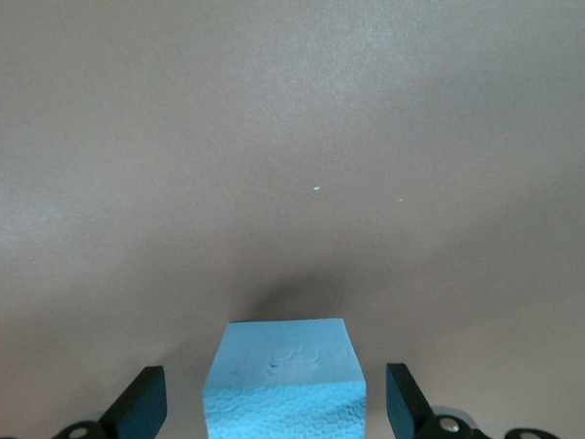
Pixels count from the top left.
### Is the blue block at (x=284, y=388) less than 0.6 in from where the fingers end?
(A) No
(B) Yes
(A)

